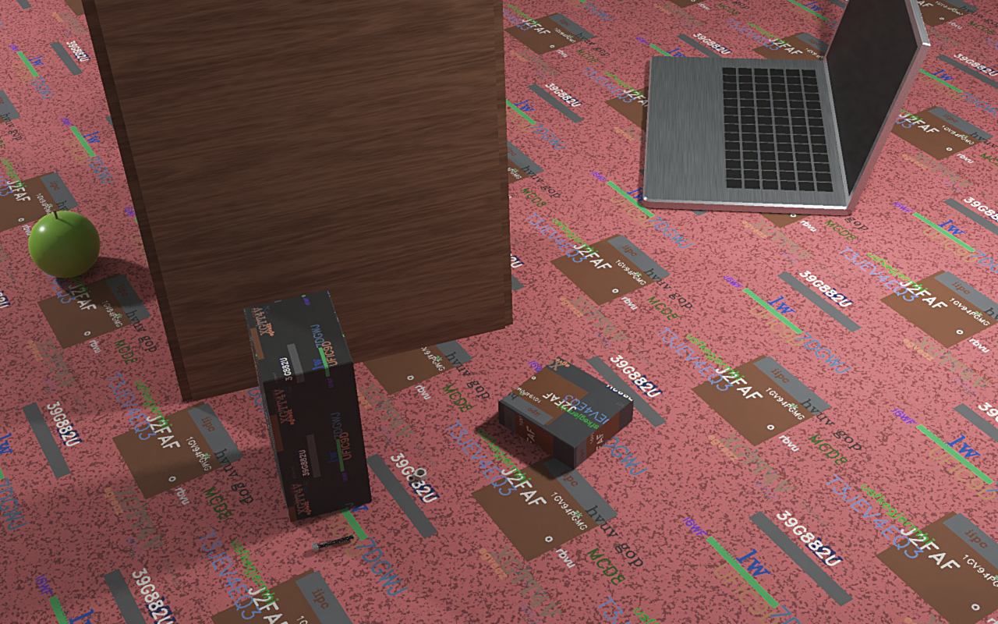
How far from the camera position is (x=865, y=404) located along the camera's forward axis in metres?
1.14

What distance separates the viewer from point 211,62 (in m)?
0.98

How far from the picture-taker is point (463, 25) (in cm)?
102.4

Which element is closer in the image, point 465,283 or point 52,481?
point 52,481

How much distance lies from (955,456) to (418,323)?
18.97 inches

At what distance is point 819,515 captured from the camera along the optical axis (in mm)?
1038

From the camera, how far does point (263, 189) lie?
105.6 centimetres

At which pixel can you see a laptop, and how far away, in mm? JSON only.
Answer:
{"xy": [782, 119], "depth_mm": 1484}

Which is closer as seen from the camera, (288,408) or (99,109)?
(288,408)

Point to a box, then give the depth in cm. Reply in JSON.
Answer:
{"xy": [565, 412], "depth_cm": 110.1}

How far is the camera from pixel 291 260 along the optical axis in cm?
110.7

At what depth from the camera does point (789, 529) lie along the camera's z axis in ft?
3.37

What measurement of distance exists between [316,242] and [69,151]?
21.32 inches

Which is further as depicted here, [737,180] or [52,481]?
[737,180]

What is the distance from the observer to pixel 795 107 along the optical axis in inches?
59.23

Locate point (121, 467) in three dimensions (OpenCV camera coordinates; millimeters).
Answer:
(-322, 132, 1104)

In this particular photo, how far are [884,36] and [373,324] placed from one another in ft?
2.04

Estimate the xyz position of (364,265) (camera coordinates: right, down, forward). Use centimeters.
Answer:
(-11.8, -4.1, 113.4)

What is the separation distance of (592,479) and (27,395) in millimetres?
520
